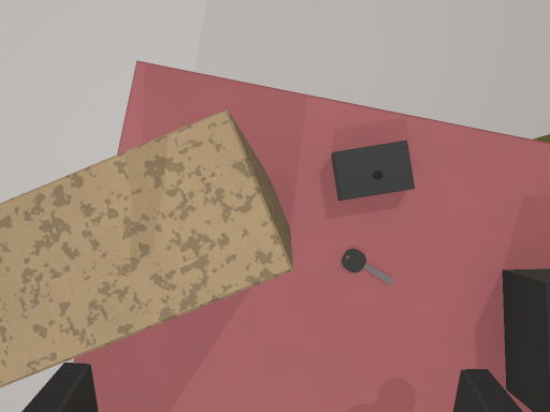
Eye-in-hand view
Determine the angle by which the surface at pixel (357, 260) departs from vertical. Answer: about 90°
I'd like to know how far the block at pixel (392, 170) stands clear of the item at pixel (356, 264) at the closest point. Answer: about 0.044 meters
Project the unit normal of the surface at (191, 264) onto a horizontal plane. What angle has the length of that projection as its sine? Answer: about 0°
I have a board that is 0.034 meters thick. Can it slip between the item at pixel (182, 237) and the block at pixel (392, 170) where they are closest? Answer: yes
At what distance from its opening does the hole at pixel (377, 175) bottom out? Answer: about 0.009 meters
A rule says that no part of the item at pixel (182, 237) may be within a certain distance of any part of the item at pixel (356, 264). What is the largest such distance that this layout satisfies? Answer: about 0.053 meters
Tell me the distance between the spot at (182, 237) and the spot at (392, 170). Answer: about 0.266 meters
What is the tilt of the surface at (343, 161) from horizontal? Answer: about 0°
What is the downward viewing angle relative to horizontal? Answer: about 88°
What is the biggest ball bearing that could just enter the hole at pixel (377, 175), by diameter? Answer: about 0.008 meters
